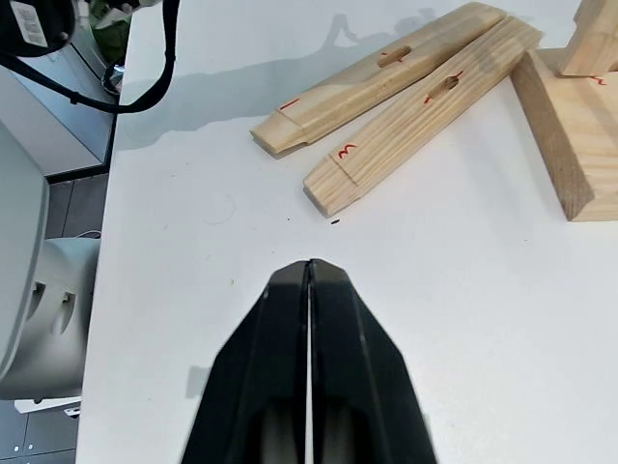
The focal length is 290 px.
the spot at (543,182) observed depth: 0.20 m.
3D distance between the spot at (459,277) and the spot at (27,296): 0.24 m.
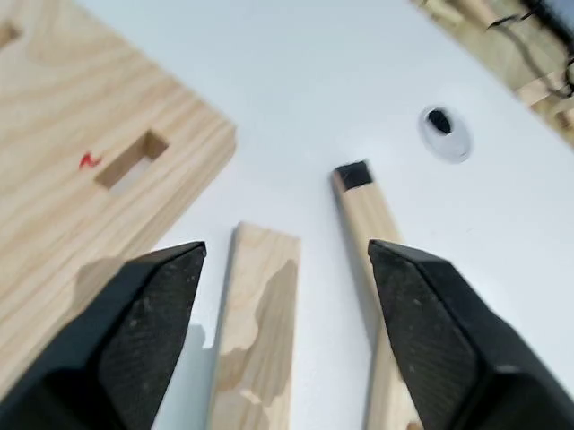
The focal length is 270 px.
the spot at (254,135) observed depth: 0.19 m.
3D distance between the spot at (98,136) and the spot at (468,37): 0.43 m.
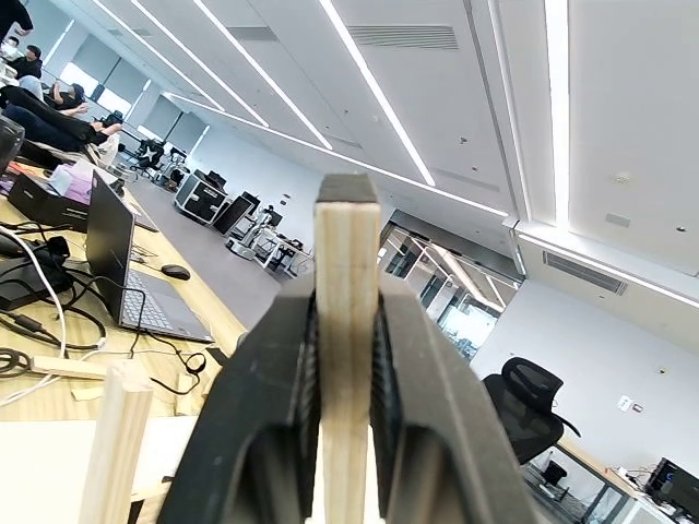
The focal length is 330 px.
the spot at (326,369) observed depth: 0.08 m.
3D distance between the spot at (294,471) and the spot at (339,283): 0.04 m.
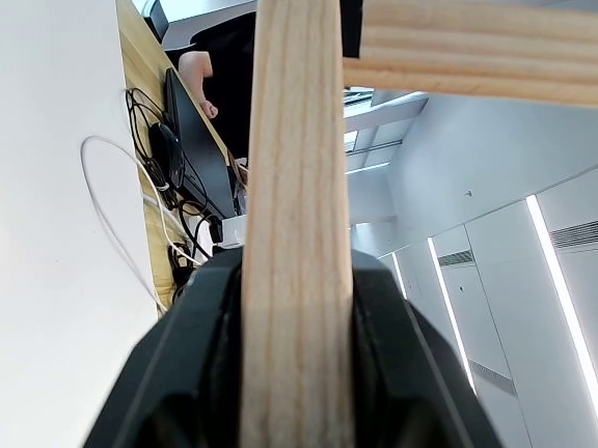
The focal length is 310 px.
the spot at (92,389) observed depth: 0.27 m.
3D distance between the spot at (438,72) and the spot at (6,354): 0.29 m.
